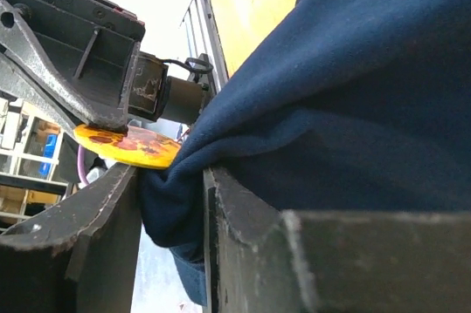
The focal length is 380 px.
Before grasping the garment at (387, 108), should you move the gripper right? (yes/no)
Yes.

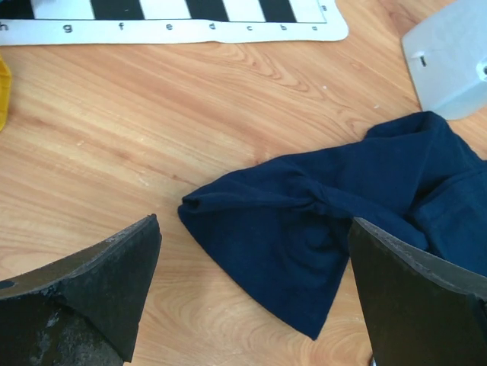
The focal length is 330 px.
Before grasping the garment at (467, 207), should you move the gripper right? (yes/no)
Yes.

